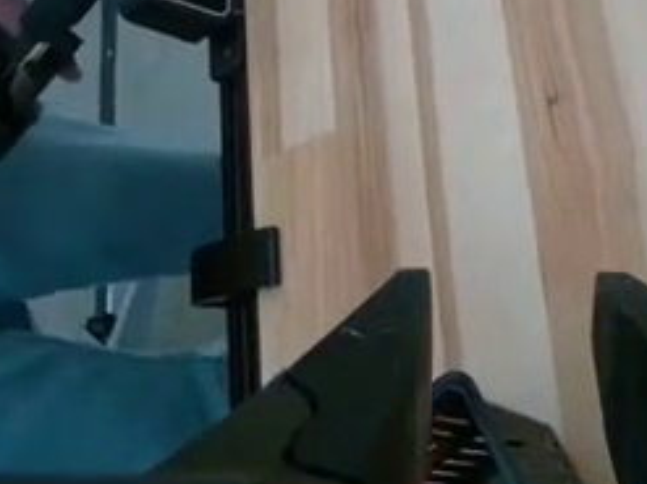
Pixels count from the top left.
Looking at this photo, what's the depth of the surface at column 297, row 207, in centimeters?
36.4 centimeters.

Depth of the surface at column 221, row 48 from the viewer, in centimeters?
41.3 centimeters.

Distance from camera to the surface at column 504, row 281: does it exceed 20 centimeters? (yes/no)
Yes.

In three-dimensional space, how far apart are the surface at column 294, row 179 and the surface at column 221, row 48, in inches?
3.5 inches.

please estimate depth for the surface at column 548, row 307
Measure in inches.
10.7 inches.

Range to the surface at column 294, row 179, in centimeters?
36.7 centimeters.

